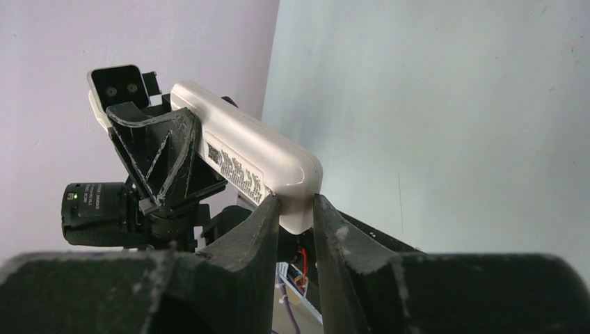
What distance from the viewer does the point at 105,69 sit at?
0.27m

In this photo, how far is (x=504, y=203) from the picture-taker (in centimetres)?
23.9

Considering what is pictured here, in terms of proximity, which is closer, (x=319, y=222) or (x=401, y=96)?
(x=319, y=222)

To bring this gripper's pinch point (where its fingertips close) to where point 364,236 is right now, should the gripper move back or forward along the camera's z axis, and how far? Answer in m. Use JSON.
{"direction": "back", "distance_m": 0.055}

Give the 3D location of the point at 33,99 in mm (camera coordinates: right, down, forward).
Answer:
(-479, -124, 537)

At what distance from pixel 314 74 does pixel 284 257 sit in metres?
0.30

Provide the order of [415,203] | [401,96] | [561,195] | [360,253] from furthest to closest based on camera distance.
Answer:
[401,96] → [415,203] → [561,195] → [360,253]

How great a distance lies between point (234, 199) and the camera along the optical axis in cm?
77.2

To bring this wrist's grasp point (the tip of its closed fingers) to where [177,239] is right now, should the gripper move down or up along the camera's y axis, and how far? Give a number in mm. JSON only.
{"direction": "down", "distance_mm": 61}

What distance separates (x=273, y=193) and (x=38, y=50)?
631 mm

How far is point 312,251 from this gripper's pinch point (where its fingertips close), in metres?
0.31

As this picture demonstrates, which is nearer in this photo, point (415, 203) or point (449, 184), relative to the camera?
point (449, 184)

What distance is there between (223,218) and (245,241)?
346 millimetres

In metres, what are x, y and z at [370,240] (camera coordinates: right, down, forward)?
(0.022, 0.022, 0.091)

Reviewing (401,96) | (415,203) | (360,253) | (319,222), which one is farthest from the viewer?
(401,96)

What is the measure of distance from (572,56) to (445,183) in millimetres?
131

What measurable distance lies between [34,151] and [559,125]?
0.75 meters

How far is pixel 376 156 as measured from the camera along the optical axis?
36.5 centimetres

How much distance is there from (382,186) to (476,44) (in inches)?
6.68

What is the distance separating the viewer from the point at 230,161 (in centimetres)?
16.9

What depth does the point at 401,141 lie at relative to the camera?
334 mm

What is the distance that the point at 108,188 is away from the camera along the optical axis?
0.29m

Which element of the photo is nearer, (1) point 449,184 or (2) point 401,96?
(1) point 449,184

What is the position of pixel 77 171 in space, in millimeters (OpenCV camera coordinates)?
(-435, 6, 586)

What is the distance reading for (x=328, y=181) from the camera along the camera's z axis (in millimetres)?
447

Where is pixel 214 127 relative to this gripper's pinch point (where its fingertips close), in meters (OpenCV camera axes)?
(-0.048, -0.041, 0.025)

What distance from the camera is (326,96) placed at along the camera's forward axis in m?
0.47
